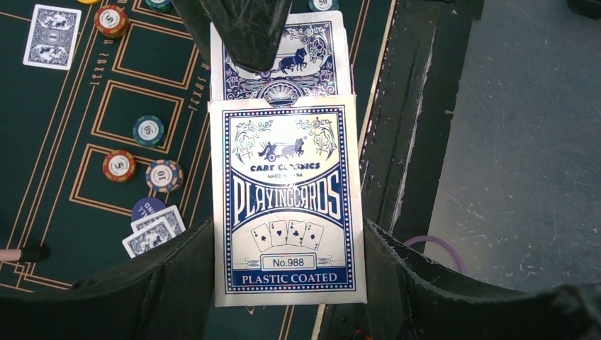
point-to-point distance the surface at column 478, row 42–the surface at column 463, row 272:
13 inches.
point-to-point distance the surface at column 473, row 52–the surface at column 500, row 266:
12 inches.
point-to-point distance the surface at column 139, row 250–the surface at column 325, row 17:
15 inches.
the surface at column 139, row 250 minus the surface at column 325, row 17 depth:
10 inches.
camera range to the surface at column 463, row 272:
16 inches.
